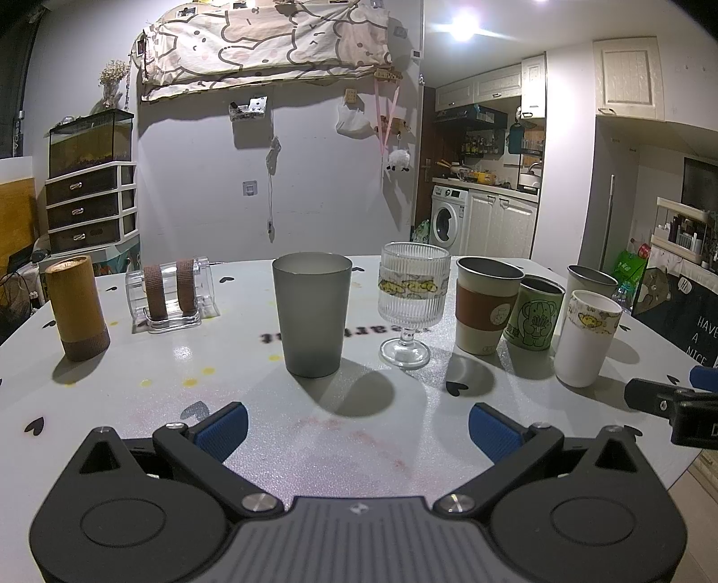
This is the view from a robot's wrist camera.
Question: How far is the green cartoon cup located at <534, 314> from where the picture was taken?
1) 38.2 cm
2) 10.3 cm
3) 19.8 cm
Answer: 1

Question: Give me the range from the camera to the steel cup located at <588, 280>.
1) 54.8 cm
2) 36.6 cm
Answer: 2

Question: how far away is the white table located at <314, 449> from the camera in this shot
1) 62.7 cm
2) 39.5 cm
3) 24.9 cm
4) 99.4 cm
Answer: 3

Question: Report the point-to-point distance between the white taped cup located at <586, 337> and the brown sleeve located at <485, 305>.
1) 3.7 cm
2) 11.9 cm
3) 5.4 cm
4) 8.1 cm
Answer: 2

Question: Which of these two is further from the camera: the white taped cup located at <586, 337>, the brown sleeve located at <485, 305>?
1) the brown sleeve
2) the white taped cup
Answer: 1

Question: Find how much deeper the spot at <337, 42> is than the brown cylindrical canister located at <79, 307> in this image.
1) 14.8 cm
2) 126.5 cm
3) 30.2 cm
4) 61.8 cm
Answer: 4

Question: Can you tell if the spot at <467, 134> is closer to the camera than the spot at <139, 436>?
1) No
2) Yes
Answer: 1

